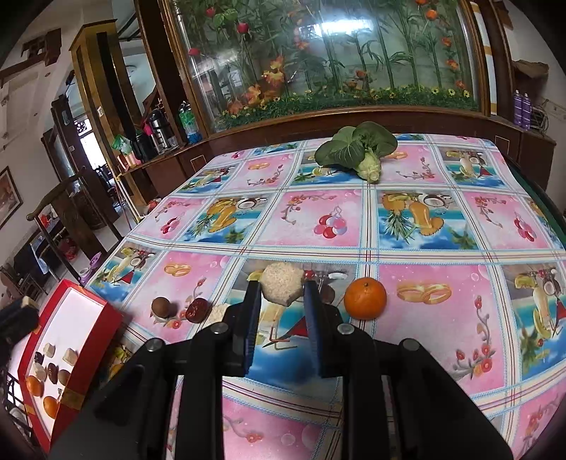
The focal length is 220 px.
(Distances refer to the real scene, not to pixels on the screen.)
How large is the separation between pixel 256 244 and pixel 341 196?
138 millimetres

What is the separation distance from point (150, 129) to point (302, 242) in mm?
1863

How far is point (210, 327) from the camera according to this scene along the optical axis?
78 millimetres

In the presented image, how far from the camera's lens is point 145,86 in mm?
3234

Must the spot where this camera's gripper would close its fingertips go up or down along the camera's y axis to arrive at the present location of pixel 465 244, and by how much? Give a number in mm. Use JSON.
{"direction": "up", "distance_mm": 25}

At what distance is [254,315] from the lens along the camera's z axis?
0.095 metres

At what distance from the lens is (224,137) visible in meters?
1.271

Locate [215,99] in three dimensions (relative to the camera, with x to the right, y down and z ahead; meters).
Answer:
(-0.433, -0.883, 1.202)

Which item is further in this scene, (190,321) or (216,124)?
(216,124)

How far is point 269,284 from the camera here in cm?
12.2

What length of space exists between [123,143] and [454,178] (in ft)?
6.962

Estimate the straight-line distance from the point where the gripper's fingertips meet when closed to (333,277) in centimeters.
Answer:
8.3

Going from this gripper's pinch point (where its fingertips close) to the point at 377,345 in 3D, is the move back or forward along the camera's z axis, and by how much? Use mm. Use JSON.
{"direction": "back", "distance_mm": 59}

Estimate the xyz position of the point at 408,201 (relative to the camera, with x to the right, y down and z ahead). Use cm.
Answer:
(17.3, -4.3, 25.6)

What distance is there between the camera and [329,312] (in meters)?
0.092

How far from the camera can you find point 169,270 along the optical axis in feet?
0.877

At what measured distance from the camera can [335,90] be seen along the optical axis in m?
0.989

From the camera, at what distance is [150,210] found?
164.7cm

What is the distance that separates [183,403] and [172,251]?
0.298 m

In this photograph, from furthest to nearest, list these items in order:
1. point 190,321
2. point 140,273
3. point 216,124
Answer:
point 216,124 → point 140,273 → point 190,321

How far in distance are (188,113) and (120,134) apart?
0.940m

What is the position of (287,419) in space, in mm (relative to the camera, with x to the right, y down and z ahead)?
(5, 127, 108)

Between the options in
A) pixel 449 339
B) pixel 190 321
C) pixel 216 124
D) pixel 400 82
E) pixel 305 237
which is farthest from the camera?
pixel 216 124

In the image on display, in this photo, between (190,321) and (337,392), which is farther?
(190,321)

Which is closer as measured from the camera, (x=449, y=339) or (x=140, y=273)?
(x=449, y=339)

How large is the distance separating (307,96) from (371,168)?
1026 mm

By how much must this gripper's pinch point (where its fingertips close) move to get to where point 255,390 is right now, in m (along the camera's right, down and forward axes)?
(-0.020, 0.080, 0.002)
